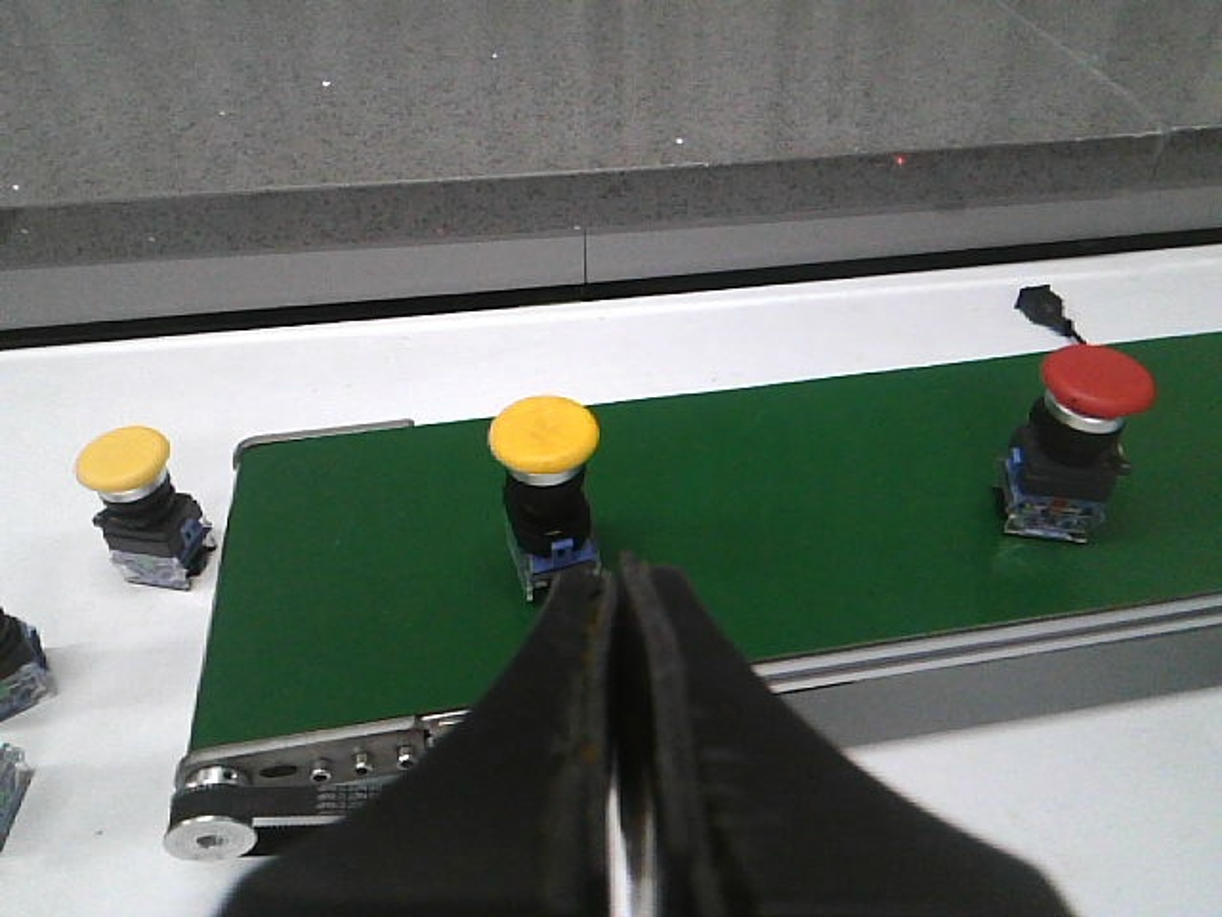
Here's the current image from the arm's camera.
With x increasing rightward in the image, would sorting the list [the yellow button at 545,434, the red button at 1093,381] by ascending x leave it unchanged?
Yes.
With x counting up from the image's left edge, would assigning the yellow button at 545,434's x to the red button at 1093,381 by mistake give an x that is too small or too large?
Too small.
